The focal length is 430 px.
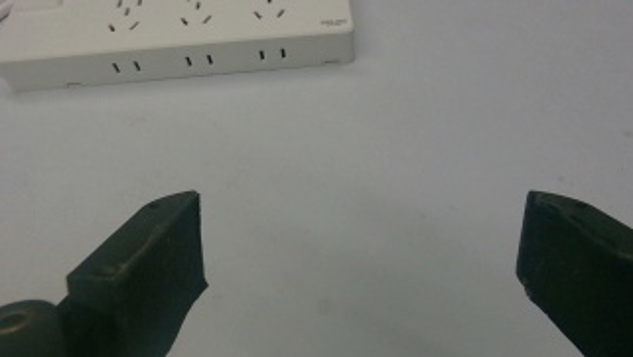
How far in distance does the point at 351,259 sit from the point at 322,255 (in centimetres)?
1.4

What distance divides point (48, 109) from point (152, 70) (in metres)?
0.068

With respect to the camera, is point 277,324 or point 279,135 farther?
point 279,135

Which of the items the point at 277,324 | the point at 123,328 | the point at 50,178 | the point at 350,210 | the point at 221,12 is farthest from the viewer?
the point at 221,12

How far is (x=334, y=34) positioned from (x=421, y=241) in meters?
0.127

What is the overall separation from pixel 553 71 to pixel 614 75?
34 mm

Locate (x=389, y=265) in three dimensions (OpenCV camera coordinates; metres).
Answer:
(0.033, 0.040, 0.195)

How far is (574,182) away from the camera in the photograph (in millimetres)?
213

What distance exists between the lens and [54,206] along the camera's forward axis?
0.733 ft

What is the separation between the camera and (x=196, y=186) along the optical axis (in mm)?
224

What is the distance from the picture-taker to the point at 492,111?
0.787 ft

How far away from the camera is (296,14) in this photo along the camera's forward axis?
255 millimetres

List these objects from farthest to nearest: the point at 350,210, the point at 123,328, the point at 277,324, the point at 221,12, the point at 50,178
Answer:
the point at 221,12
the point at 50,178
the point at 350,210
the point at 277,324
the point at 123,328

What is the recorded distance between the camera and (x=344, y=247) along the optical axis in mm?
201

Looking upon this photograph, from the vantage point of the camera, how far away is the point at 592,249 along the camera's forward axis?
74mm

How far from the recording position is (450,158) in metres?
0.224

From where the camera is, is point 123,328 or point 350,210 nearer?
point 123,328

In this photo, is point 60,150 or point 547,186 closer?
point 547,186

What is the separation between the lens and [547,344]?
172 millimetres

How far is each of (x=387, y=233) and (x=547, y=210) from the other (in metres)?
0.122

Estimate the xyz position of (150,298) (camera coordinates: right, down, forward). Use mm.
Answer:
(-28, 21, 73)

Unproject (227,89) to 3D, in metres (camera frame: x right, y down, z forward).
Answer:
(-0.053, -0.053, 0.260)

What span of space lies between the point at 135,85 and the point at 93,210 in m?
0.086
